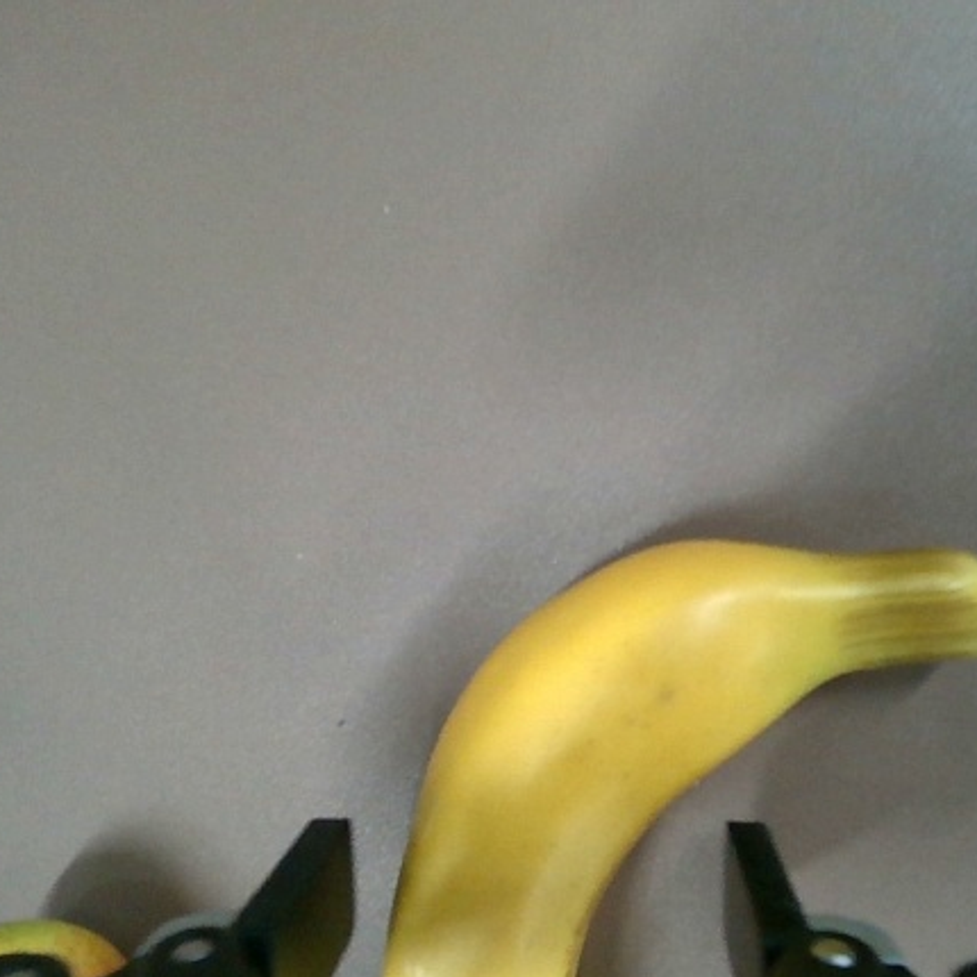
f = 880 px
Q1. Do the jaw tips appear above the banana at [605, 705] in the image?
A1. No.

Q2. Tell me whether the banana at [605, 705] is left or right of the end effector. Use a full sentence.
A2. Horizontally, the banana at [605, 705] is offset from the gripper to the right.

